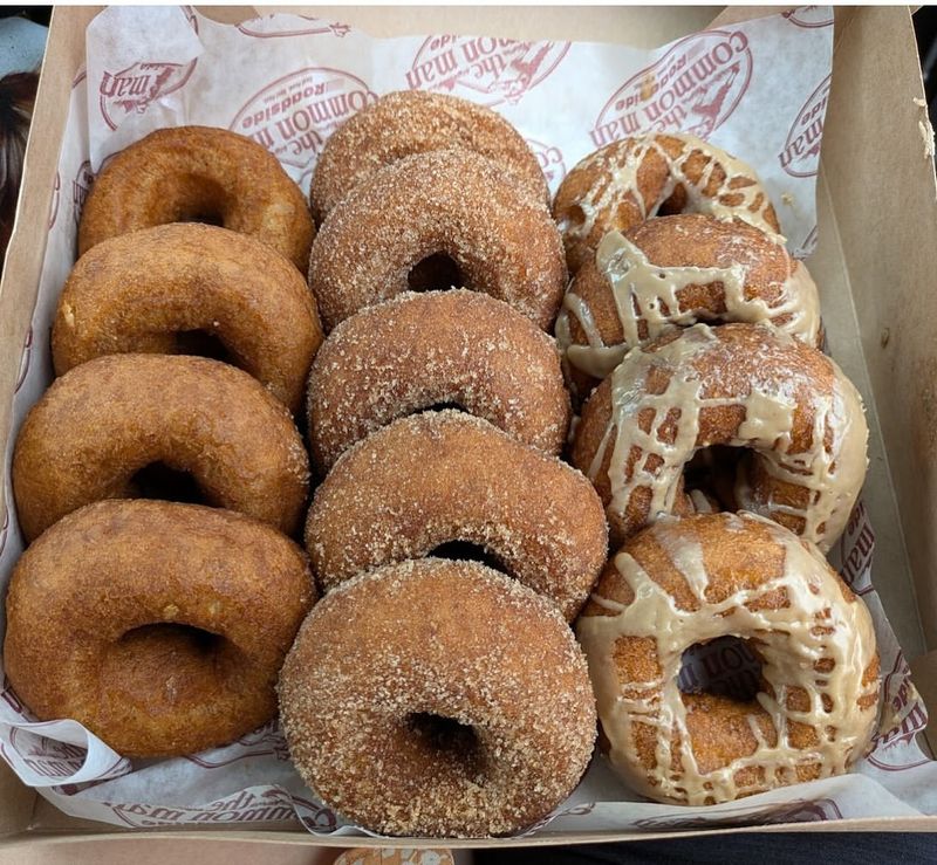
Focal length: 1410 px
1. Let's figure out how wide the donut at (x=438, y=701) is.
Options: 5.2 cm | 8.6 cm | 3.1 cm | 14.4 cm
8.6 cm
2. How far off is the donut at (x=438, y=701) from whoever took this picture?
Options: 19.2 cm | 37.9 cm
37.9 cm
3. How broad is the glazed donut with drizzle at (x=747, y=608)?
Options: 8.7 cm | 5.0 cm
8.7 cm
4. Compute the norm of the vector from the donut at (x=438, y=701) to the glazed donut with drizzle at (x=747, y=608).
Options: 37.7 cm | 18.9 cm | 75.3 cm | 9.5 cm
9.5 cm
